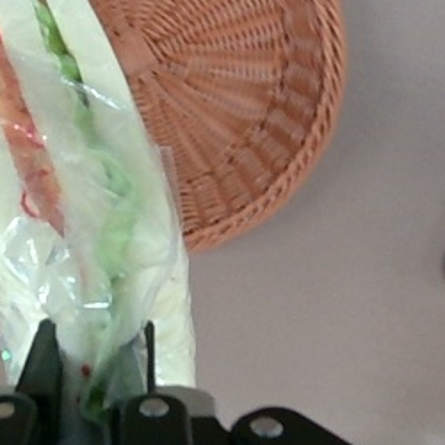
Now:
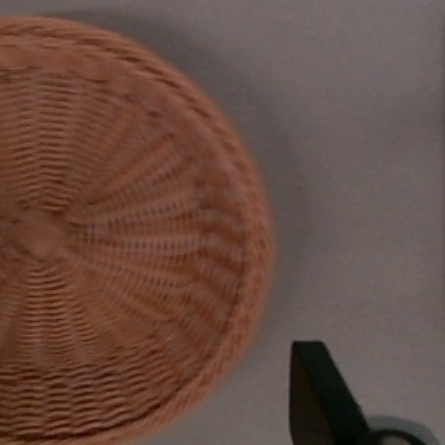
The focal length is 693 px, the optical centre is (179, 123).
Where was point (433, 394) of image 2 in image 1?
[399, 325]
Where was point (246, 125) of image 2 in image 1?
[344, 28]
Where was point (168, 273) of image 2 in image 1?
[226, 129]
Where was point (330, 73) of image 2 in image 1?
[435, 10]
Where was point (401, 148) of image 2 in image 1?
out of view
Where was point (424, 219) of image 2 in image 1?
out of view
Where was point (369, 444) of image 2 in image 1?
on the gripper
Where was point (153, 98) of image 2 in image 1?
out of view
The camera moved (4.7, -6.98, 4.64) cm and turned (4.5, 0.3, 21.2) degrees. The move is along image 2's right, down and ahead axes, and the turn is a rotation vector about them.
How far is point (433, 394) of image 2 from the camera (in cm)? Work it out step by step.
Match in image 1: (399, 325)
Lens distortion: small
Without the rotation = (399, 325) rotated by (-4.5, -0.3, -21.2) degrees = (469, 288)
Parallax in y = 288 - 394 = -106 px
Pixels from centre = 288 - 123 = 165 px
Depth = (focal length × move down - pixels from centre × move ahead) / parallax = (693 × (-6.98) - 165 × 4.64) / (-106) = (-4837.14 - 765.6) / (-106) = -5602.74 / (-106) = 52.9 cm
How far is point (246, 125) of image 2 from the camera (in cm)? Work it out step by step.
Match in image 1: (344, 28)
Lens distortion: small
Without the rotation = (344, 28) rotated by (-4.5, -0.3, -21.2) degrees = (303, 30)
Parallax in y = 30 - 125 = -95 px
Pixels from centre = 30 - 123 = -93 px
Depth = (focal length × move down - pixels from centre × move ahead) / parallax = (693 × (-6.98) - (-93) × 4.64) / (-95) = (-4837.14 - (-431.52)) / (-95) = -4405.62 / (-95) = 46.4 cm
